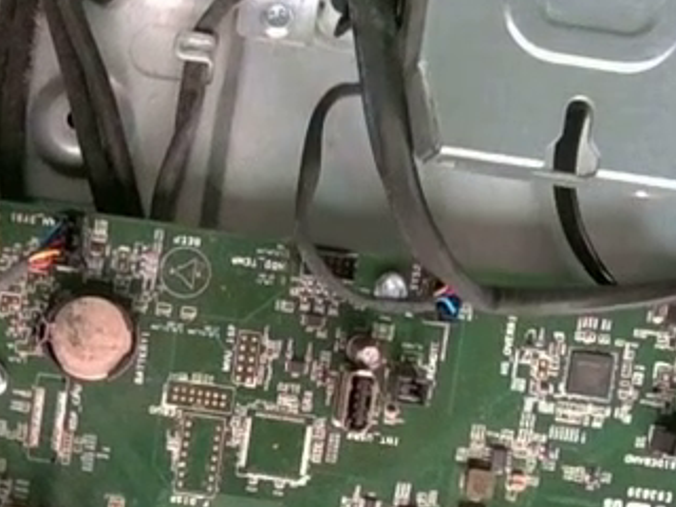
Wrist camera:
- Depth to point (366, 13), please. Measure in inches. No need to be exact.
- 5 inches
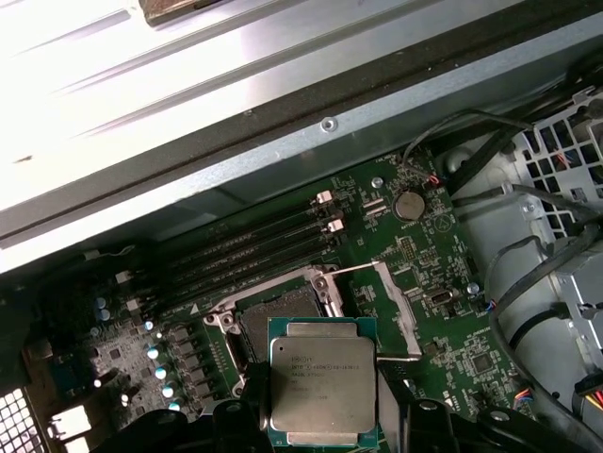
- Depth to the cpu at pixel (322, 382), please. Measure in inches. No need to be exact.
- 6 inches
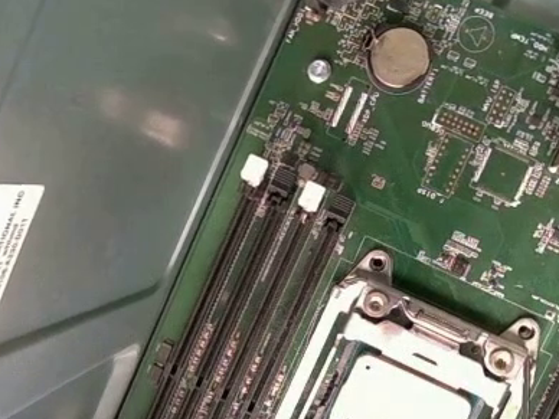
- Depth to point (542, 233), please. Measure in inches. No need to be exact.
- 7 inches
